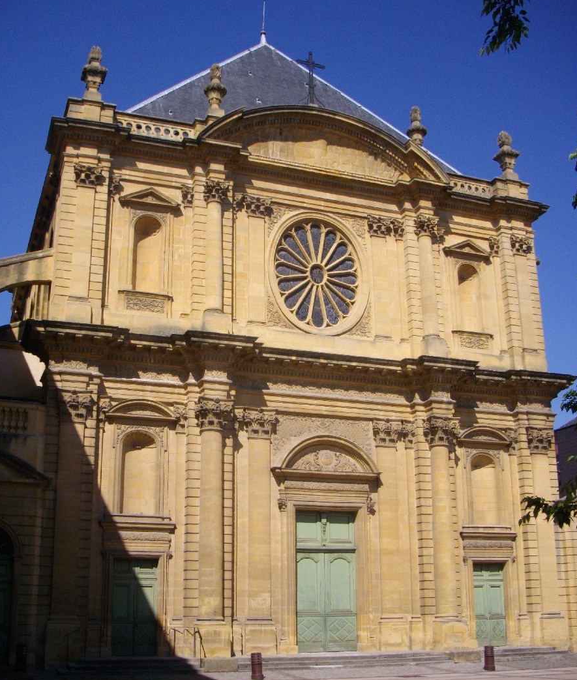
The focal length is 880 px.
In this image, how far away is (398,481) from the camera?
22.8 m

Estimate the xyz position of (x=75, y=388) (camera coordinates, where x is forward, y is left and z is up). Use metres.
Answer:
(19.88, 4.82, -1.09)

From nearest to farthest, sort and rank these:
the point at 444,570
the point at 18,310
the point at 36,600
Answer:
the point at 36,600, the point at 444,570, the point at 18,310

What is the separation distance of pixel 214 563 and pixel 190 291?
6.70 meters

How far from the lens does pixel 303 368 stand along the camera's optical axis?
879 inches

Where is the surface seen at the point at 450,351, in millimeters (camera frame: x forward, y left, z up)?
(24403, -4507, -325)

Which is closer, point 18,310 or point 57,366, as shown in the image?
point 57,366

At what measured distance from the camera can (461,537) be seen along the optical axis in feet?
74.5

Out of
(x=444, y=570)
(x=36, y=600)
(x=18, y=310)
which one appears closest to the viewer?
(x=36, y=600)

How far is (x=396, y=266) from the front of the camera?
24697 mm

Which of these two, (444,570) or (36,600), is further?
(444,570)

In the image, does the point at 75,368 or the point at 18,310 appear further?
the point at 18,310

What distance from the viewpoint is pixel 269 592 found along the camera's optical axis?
20.6 m

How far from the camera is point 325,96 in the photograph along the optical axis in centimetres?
2800

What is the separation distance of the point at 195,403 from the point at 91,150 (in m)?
6.82

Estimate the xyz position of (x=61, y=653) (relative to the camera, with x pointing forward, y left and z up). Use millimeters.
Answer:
(18238, 4712, -6511)

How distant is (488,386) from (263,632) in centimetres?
914

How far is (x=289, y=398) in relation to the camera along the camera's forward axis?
2217 centimetres

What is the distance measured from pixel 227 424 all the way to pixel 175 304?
132 inches

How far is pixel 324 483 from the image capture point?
22.1 meters

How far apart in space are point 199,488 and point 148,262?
6004 mm

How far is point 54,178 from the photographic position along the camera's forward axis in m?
22.8

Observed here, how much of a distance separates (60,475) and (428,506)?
9204mm
